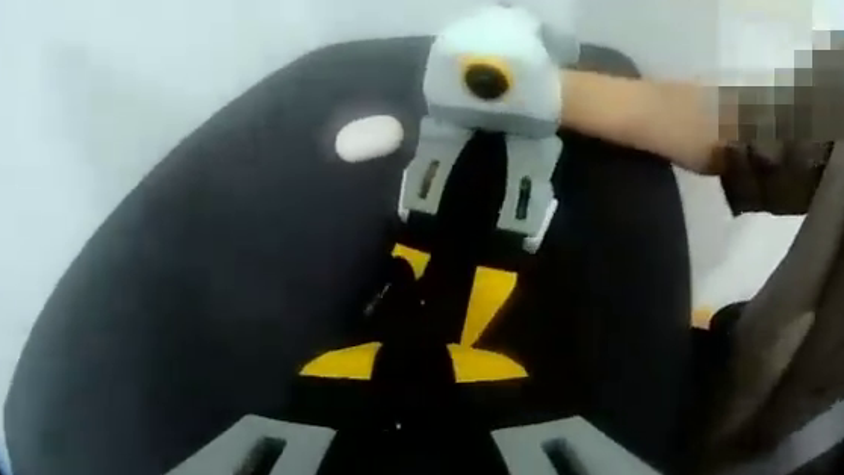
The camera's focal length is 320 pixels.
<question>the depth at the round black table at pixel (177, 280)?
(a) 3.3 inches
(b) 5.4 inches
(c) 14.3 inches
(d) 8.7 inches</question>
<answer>(d) 8.7 inches</answer>
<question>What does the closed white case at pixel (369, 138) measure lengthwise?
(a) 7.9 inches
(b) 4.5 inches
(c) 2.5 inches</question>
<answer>(c) 2.5 inches</answer>
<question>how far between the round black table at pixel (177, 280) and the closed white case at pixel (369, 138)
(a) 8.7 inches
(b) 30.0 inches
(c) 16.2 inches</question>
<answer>(a) 8.7 inches</answer>
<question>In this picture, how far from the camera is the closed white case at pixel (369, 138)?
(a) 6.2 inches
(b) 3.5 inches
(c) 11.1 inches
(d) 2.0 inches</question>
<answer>(c) 11.1 inches</answer>
